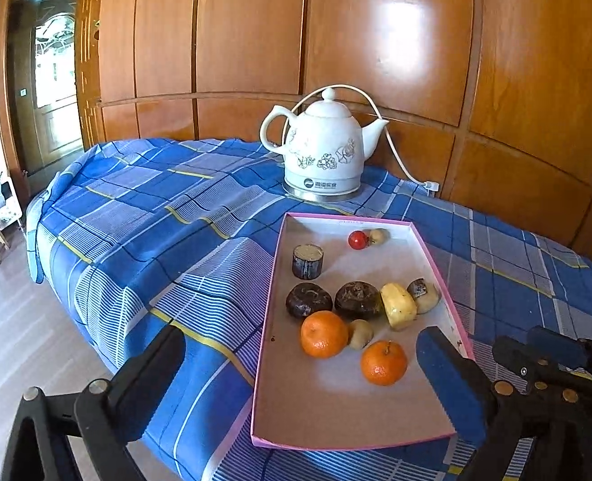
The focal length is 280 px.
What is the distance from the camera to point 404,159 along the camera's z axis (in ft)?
1.883

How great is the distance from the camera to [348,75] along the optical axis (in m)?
0.535

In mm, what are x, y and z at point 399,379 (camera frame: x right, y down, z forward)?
(83, 112, 192)

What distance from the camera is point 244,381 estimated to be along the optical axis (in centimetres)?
20.5

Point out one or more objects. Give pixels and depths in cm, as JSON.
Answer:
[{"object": "pink-rimmed tray", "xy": [400, 262], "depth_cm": 34.8}, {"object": "red fruit", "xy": [358, 240], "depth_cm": 35.5}, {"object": "white kettle", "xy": [325, 152], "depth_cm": 43.9}, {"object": "wood-panelled wall", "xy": [393, 21], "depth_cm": 42.1}]

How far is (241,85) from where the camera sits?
668mm

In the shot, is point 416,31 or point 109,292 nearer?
point 109,292

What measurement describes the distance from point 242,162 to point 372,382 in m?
0.574

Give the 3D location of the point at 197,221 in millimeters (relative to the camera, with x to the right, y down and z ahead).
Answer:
(-143, -28, 384)

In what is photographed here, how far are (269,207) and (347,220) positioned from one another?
0.132 metres

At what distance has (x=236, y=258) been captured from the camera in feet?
1.041

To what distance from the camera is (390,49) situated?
1.508ft

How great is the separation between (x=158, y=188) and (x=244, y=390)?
466 millimetres

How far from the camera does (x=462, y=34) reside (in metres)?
0.364

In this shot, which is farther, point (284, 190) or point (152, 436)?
point (284, 190)

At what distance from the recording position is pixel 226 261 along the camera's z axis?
316mm

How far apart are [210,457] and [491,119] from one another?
2.211ft

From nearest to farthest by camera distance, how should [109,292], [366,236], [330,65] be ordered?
[109,292] → [366,236] → [330,65]
